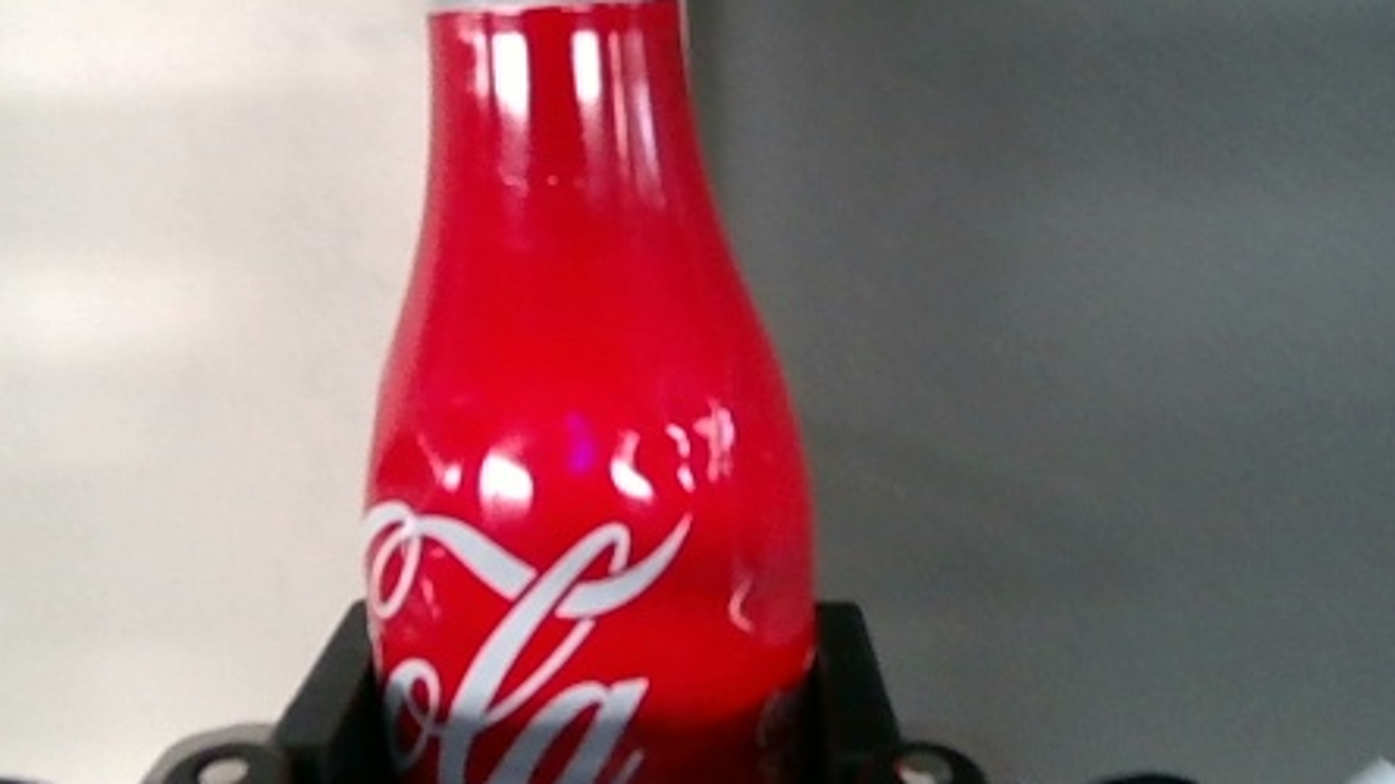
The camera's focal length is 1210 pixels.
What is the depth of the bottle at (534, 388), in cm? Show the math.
Real size: about 4.3 cm
Edge pixels: (380, 388), (785, 388)
Apparent size = 785 - 380 = 405 px
Distance = focal length * real size / apparent size = 1210 * 4.3 / 405 = 12.8 cm
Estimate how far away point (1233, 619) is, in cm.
25.5
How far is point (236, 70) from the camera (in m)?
0.227
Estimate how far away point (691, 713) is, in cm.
12.1
